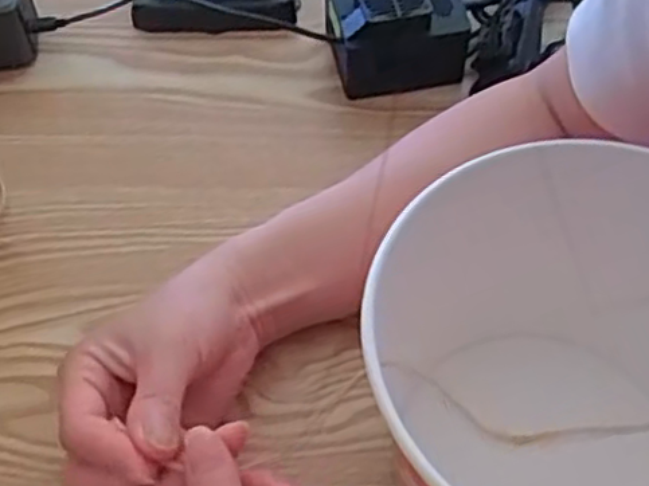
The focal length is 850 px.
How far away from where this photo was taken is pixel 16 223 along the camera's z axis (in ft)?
1.54

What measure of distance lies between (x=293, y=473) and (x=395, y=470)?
4.7 cm

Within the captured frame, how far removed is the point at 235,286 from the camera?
389 millimetres

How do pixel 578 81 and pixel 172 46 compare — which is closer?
pixel 578 81

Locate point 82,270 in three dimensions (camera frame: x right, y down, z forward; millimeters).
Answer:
(-129, 15, 453)

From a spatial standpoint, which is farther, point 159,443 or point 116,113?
point 116,113

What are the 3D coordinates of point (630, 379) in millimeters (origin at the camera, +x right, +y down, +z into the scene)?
(146, 65, 412)

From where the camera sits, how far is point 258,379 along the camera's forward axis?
16.40 inches

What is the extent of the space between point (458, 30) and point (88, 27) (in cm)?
24.0

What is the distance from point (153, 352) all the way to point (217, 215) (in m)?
0.15

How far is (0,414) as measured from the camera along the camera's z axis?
406 millimetres

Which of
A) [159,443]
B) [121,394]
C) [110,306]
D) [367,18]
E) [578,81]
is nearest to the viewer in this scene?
[159,443]

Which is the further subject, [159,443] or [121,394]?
[121,394]

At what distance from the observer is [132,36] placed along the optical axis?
1.819ft

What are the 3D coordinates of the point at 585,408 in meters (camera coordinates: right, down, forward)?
(0.123, 0.078, 0.409)

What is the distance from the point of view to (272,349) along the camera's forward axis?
1.386ft

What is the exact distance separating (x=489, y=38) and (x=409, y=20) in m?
0.07

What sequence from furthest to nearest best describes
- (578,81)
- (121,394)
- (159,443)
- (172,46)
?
(172,46)
(578,81)
(121,394)
(159,443)

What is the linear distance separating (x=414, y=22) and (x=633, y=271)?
0.19 metres

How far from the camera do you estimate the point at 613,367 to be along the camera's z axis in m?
0.41

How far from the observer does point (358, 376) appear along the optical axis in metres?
0.42

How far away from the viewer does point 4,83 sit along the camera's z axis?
529 millimetres

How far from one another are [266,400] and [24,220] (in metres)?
0.17
